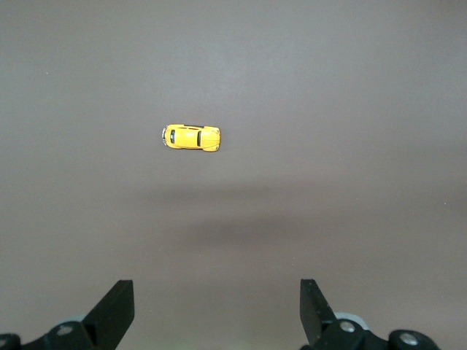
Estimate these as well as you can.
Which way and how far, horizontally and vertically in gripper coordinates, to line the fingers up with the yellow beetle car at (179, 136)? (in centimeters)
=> left by 9.8 centimetres; up by 10.8 centimetres
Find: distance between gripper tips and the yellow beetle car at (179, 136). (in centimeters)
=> 41.1 centimetres
